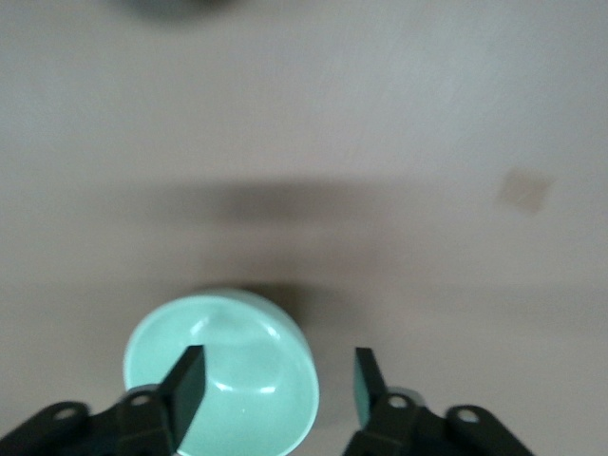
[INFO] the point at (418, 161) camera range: 0.250 m
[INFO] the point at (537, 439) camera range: 0.293 m
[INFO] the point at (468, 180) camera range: 0.249 m
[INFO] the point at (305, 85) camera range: 0.246 m
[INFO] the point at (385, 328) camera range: 0.283 m
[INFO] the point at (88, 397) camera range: 0.333 m
